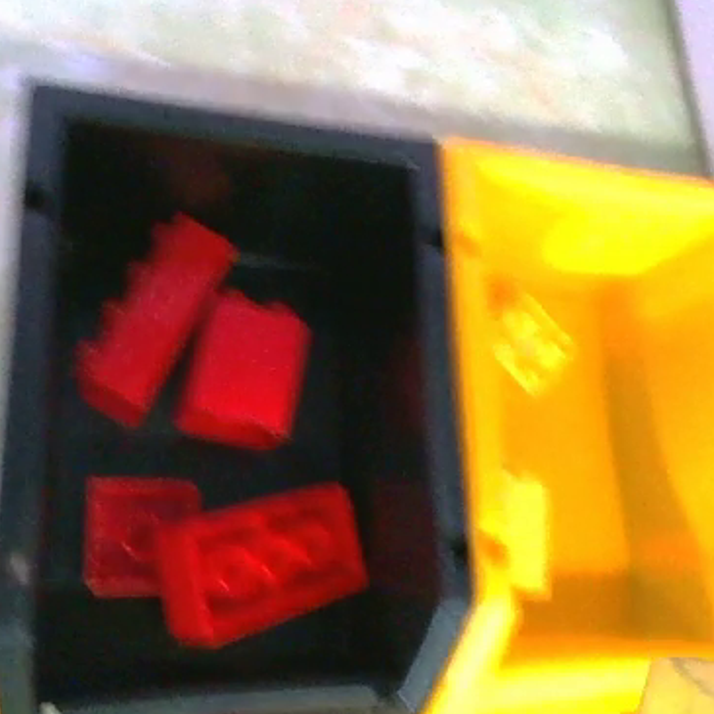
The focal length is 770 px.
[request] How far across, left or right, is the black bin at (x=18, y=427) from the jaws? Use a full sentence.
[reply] With respect to the gripper tips, the lateral displacement of the black bin at (x=18, y=427) is 7.0cm left.
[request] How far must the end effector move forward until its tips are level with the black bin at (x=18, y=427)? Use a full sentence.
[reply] Only counting the approach direction, the black bin at (x=18, y=427) is forward of the fingertip plane by 8.4cm.
